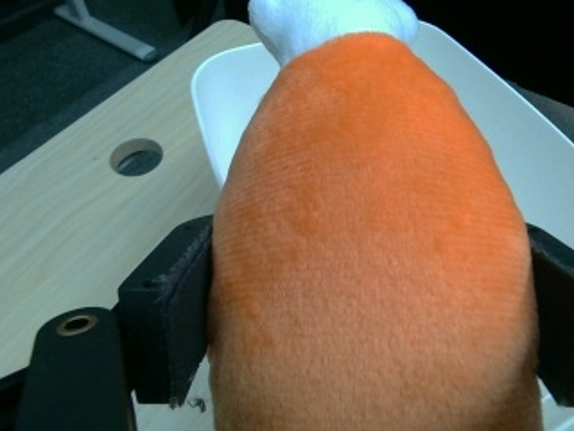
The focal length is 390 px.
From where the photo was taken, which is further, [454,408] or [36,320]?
[36,320]

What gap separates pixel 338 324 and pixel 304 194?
2.3 centimetres

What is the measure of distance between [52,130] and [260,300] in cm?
142.3

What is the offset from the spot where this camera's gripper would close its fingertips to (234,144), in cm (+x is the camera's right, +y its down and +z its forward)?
(-5.9, -6.2, 18.9)

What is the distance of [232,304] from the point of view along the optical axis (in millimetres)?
73

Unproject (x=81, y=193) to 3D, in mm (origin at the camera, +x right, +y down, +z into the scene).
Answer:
(-184, -20, 366)

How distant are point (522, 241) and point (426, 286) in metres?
0.03

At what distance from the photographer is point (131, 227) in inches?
13.66

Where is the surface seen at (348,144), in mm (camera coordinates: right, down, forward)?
(11, -13, 70)

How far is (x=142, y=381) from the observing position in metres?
0.07

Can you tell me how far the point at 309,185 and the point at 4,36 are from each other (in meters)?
1.87

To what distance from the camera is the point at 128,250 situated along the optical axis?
13.19 inches

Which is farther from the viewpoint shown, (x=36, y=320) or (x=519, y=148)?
(x=36, y=320)

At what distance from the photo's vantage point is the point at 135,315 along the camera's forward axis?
67mm

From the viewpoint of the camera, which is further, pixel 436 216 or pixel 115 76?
pixel 115 76

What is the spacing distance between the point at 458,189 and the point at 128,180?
1.163 ft

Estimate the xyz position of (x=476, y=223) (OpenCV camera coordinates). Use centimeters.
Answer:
(3.3, 0.1, 6.6)

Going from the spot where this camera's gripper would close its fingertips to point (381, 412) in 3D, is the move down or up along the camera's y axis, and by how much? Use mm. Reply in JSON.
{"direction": "down", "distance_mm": 22}

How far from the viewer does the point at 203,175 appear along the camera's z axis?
0.38 m

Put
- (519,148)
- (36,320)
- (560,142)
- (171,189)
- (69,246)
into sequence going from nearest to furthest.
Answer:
(560,142)
(519,148)
(36,320)
(69,246)
(171,189)

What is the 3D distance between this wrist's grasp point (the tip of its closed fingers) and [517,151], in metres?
0.20

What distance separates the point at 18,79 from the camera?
1381mm

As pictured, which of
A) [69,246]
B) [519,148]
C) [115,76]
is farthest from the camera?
[115,76]

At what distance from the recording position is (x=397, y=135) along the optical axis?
0.07 m

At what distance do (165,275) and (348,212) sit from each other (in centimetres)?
3.3

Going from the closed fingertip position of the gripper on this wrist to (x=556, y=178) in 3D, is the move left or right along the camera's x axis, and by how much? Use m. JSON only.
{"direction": "right", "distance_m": 0.150}

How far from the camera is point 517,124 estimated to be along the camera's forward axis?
0.24 m
